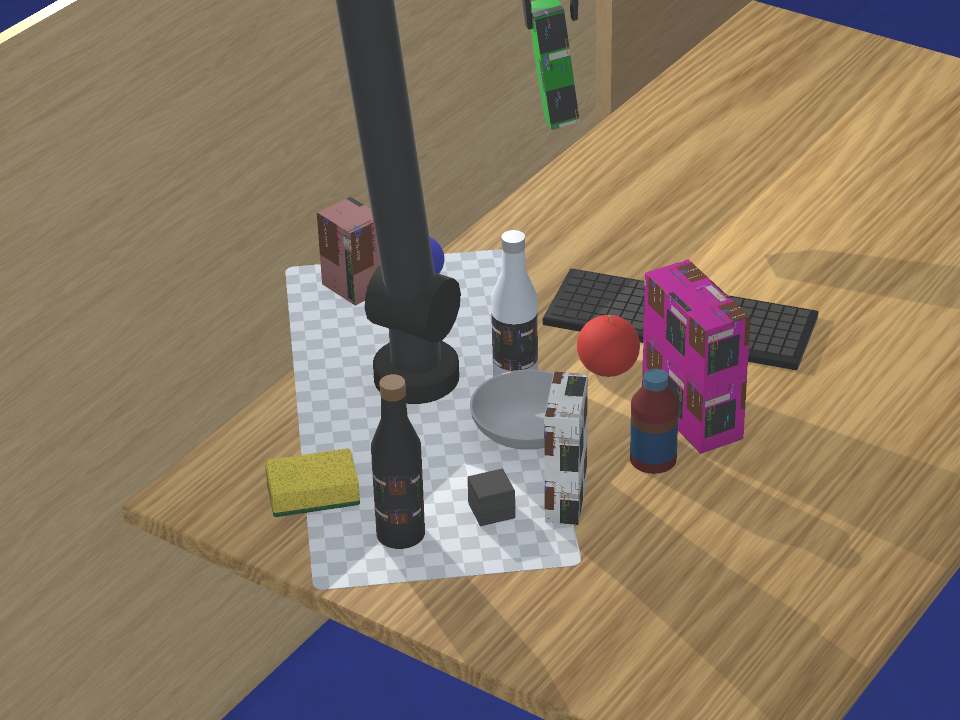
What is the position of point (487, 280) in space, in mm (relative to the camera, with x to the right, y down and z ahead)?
(11, -113, 3226)

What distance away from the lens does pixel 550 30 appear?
10.098 ft

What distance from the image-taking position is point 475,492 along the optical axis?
2775 mm

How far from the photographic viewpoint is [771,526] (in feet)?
9.12

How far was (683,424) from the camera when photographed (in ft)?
9.57

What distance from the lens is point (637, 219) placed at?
3.35m

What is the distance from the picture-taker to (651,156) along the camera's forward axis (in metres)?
3.49

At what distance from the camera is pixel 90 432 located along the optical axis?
3.27 meters

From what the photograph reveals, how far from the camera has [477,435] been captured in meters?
2.94

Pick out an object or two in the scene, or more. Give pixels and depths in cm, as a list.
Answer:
- bottle [514, 310]: 292.5 cm
- sponge [312, 482]: 280.7 cm

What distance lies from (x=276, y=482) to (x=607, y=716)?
54.4cm

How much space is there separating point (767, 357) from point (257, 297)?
87.9cm

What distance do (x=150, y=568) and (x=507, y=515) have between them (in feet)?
3.00

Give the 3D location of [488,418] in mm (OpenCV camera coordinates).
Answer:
(11, 76, 2948)

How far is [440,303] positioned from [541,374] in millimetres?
168

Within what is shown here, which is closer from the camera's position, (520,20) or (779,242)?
(779,242)

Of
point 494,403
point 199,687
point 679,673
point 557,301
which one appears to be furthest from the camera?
point 199,687

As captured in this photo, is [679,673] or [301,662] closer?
[679,673]
